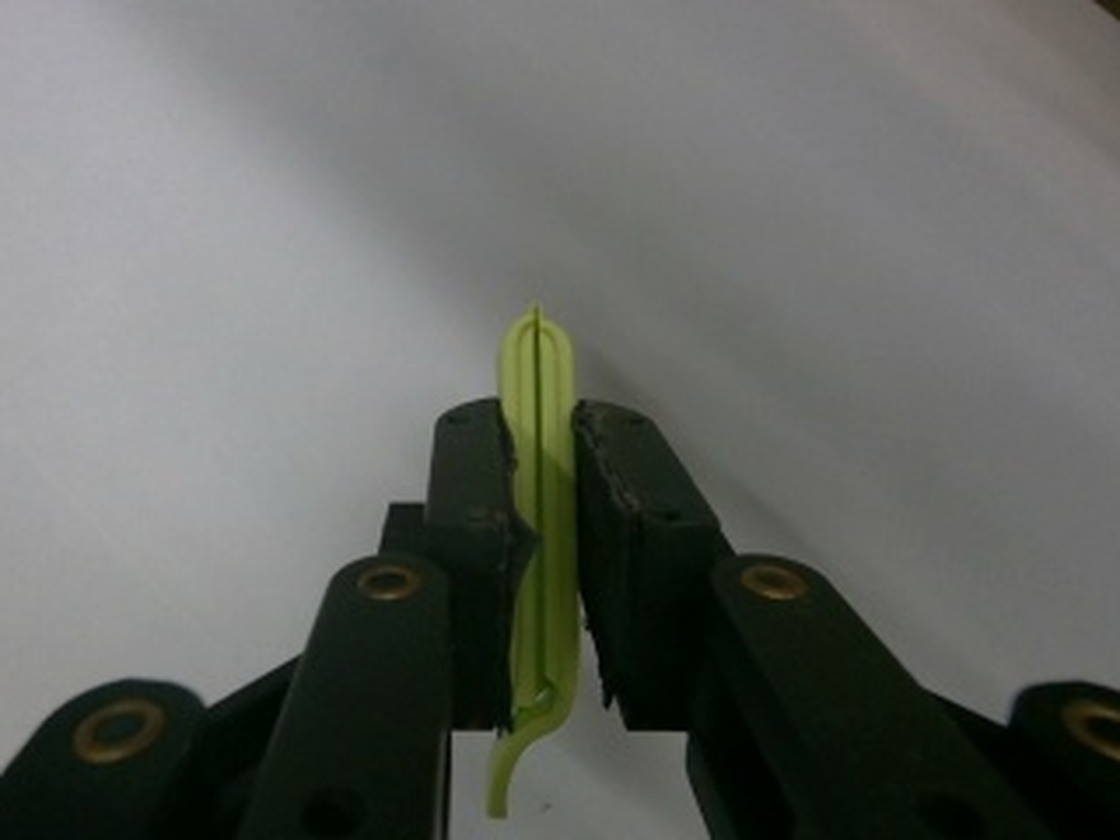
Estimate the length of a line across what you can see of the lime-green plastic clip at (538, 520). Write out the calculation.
Physical size ≈ 4.7 cm
Edges: (532, 741), (545, 325)
Size in the image = √((545 − 532)² + (741 − 325)²) = 416 px
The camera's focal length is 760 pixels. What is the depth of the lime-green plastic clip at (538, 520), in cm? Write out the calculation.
Depth = focal length × physical size ÷ size in the image = 760 × 4.7 ÷ 416 = 8.6 cm
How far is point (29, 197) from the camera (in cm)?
14.6
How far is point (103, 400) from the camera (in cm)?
13.9
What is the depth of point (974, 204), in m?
0.149
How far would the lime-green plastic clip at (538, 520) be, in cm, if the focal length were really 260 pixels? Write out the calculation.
Depth = focal length × physical size ÷ size in the image = 260 × 4.7 ÷ 416 = 2.9 cm
